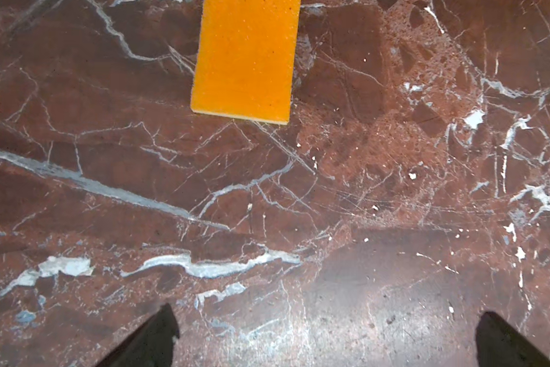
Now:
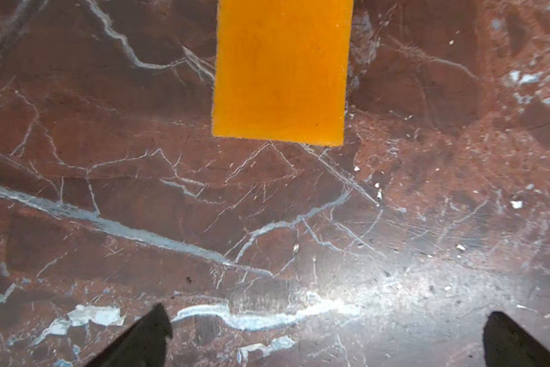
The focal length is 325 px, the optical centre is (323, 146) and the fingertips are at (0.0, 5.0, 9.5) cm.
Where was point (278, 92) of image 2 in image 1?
[243, 80]
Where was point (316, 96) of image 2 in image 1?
[271, 85]
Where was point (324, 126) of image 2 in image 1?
[276, 106]
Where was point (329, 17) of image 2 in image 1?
[281, 32]
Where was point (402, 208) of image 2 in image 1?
[331, 176]
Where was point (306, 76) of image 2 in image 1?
[264, 70]
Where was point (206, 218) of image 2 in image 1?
[176, 180]
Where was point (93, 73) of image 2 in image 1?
[92, 59]
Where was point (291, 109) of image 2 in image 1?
[253, 93]
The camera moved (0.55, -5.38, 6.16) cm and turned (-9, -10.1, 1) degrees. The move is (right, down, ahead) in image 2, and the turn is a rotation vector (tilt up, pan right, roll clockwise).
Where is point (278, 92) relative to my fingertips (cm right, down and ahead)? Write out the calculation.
In image 1: (243, 80)
Lens distortion: small
With the camera's turn undone = (243, 80) rotated by (9, 10.1, -1) degrees = (298, 28)
Parallax in y = 28 − 92 = -64 px
Pixels from centre = 28 − 146 = -118 px
Depth = (focal length × move down − pixels from centre × move ahead) ÷ parallax = (325 × (-5.38) − (-118) × 6.16) ÷ (-64) = (-1748.5 − (-726.88)) ÷ (-64) = -1021.62 ÷ (-64) = 16.0 cm
Right of the camera = (x − centre x) × depth ÷ focal length = (278 − 323) × 16.0 ÷ 325 = -2.2 cm
Down from the camera = (y − centre y) × depth ÷ focal length = (92 − 146) × 16.0 ÷ 325 = -2.7 cm
Offset = (right, down, depth) − fingertips = (-2.2, -2.7, 16.0) − (0.0, 5.0, 9.5) = (-2.2, -7.7, 6.5) cm
Is that point where the fingertips would close? no
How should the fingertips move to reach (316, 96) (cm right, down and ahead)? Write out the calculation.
In image 1: (271, 85)
Lens distortion: small
With the camera's turn undone = (271, 85) rotated by (9, 10.1, -1) degrees = (326, 32)
Parallax in y = 32 − 96 = -64 px
Pixels from centre = 32 − 146 = -114 px
Depth = (focal length × move down − pixels from centre × move ahead) ÷ parallax = (325 × (-5.38) − (-114) × 6.16) ÷ (-64) = (-1748.5 − (-702.24)) ÷ (-64) = -1046.26 ÷ (-64) = 16.3 cm
Right of the camera = (x − centre x) × depth ÷ focal length = (316 − 323) × 16.3 ÷ 325 = -0.4 cm
Down from the camera = (y − centre y) × depth ÷ focal length = (96 − 146) × 16.3 ÷ 325 = -2.5 cm
Offset = (right, down, depth) − fingertips = (-0.4, -2.5, 16.3) − (0.0, 5.0, 9.5) = (-0.4, -7.5, 6.8) cm
Is that point where the fingertips would close? no
